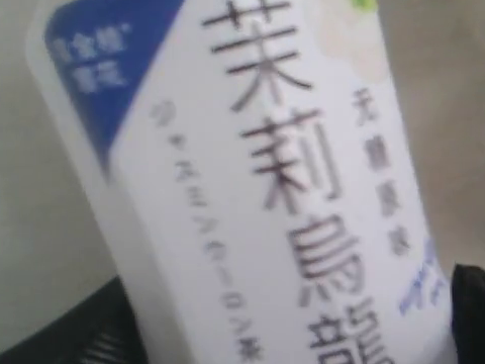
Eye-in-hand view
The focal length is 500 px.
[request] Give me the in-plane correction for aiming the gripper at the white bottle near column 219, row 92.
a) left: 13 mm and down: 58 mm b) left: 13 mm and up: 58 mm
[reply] b) left: 13 mm and up: 58 mm
